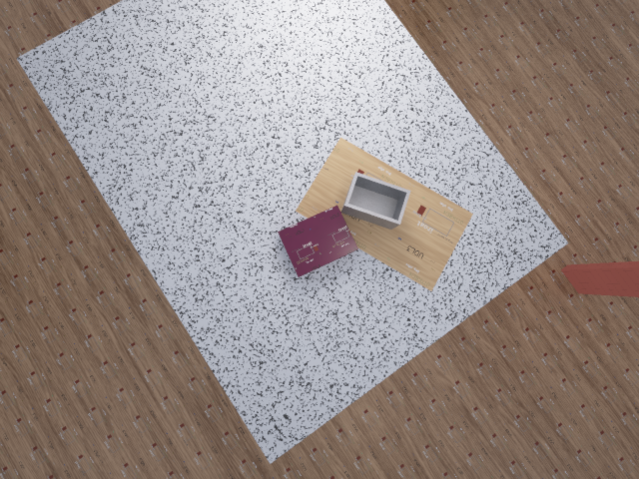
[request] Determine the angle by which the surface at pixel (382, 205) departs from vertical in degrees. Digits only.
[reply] 90
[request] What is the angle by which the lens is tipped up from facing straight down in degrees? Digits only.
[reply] 7
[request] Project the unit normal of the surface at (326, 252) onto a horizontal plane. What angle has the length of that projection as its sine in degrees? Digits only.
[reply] 0
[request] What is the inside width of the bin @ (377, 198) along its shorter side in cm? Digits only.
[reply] 7.7
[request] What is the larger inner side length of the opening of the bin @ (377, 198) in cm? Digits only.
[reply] 13.3
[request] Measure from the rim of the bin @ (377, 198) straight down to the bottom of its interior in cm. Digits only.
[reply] 7.9
